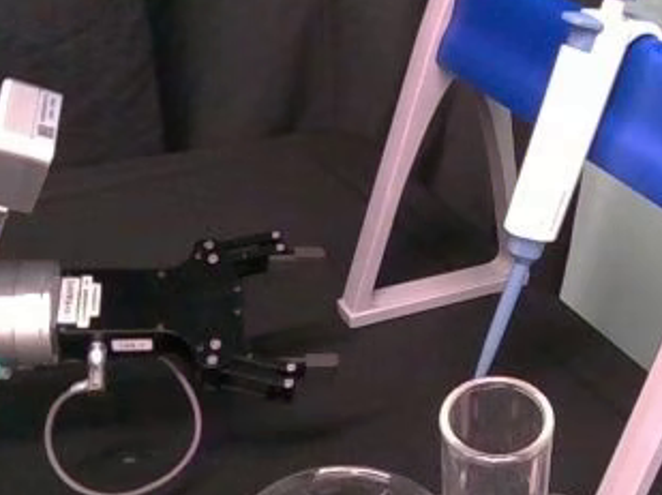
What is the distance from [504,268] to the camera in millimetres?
702

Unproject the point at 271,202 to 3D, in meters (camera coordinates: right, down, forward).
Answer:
(-0.056, -0.043, 0.825)

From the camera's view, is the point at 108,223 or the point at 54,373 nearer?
the point at 54,373

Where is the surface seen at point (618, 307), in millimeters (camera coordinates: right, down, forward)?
(369, 77, 1051)

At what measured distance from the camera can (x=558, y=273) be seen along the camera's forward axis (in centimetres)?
105.8

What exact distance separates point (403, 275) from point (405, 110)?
181 mm

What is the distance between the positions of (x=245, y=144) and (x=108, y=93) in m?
0.15

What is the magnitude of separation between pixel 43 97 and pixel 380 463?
30.1 centimetres

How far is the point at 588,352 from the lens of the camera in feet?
2.06

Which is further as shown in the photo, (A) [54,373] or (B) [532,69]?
(A) [54,373]

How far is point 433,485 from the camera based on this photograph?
0.52 m

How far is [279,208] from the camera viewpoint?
81.3cm

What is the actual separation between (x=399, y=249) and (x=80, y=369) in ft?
0.94

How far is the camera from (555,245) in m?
1.03

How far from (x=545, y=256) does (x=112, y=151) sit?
1.691 feet

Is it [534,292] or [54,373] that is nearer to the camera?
[54,373]

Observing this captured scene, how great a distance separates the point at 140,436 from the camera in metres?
0.55

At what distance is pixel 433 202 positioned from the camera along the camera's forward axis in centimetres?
82.3

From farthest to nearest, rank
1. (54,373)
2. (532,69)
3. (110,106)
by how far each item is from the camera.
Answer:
(110,106) > (54,373) > (532,69)

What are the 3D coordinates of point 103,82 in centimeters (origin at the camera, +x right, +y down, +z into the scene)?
(-21.6, -15.8, 84.0)

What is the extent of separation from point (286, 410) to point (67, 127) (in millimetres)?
423

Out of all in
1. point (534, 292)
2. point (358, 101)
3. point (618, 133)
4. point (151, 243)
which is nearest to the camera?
point (618, 133)

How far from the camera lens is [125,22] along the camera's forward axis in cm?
81.8
